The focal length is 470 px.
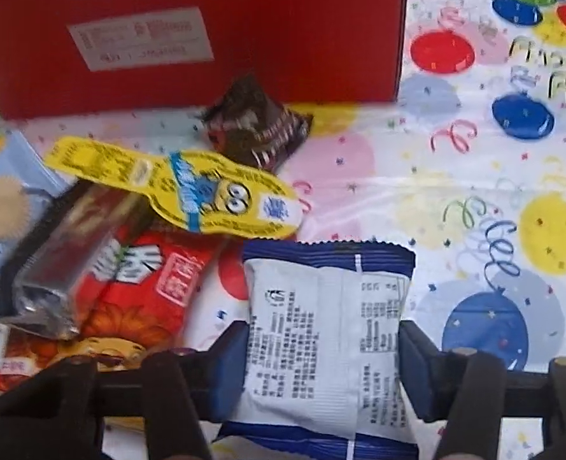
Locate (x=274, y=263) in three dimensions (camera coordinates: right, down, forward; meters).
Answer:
(-0.003, 0.011, 0.157)

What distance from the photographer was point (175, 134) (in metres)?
0.27

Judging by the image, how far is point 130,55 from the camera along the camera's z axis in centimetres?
24.6

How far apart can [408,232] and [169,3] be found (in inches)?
6.40

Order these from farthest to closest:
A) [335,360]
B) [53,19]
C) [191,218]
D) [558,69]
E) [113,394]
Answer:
1. [558,69]
2. [53,19]
3. [191,218]
4. [335,360]
5. [113,394]

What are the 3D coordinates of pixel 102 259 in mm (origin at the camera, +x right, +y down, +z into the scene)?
(-73, 12, 183)

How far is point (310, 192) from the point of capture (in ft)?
0.77

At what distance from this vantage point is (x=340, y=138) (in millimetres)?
251

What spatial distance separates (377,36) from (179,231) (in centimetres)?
13.5

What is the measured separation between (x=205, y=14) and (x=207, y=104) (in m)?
0.07

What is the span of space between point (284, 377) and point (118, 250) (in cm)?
9.9

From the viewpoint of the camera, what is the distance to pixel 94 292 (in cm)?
17.9

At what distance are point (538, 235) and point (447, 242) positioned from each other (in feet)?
0.15

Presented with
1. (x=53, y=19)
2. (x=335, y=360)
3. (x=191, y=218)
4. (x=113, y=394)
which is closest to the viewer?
(x=113, y=394)

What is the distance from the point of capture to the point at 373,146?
24.5cm

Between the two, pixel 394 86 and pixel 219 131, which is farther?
pixel 394 86

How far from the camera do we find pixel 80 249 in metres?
0.18

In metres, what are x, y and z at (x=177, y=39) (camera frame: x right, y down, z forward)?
(-0.057, -0.100, 0.233)

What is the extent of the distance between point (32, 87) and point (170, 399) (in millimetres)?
273

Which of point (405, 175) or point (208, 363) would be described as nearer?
point (208, 363)

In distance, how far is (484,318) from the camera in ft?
0.62

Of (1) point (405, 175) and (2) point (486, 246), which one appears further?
(1) point (405, 175)

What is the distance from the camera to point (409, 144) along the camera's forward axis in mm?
243
